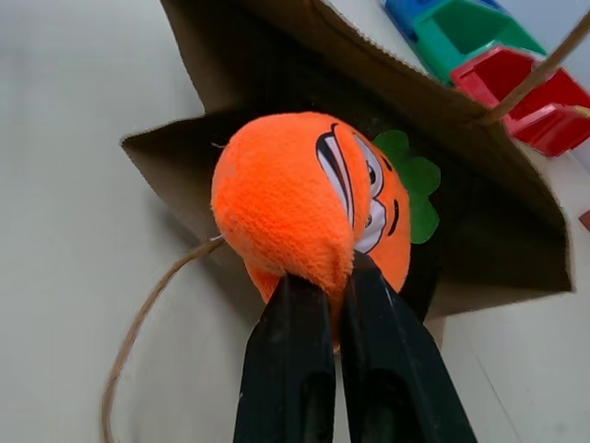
Q1. am i right that point (381,319) is further from camera than point (359,220)
Options: No | Yes
A1. No

Q2. how far away is point (373,320) from the camera in this shot
Options: 16.9 centimeters | 27.2 centimeters | 6.6 centimeters | 10.5 centimeters
A2. 6.6 centimeters

Q3. How far off is point (373,320) from point (341,316) (centimeters)?
A3. 1.0 centimeters

Q4. Point (466,350) closer than 40 centimeters to the lens?
Options: Yes | No
A4. Yes

Q5. Now find how far point (389,239) is from point (369,323).
Options: 7.0 centimeters | 11.8 centimeters | 4.2 centimeters
A5. 7.0 centimeters

Q6. the depth at point (389,239)?
Options: 78.1 centimeters | 13.1 centimeters | 43.1 centimeters | 23.8 centimeters
A6. 13.1 centimeters

Q7. Is it more than 8 centimeters from the camera to point (369,323)?
Options: No | Yes
A7. No

Q8. What is the depth value of point (341,316)?
Options: 13.3 centimeters | 7.4 centimeters
A8. 7.4 centimeters

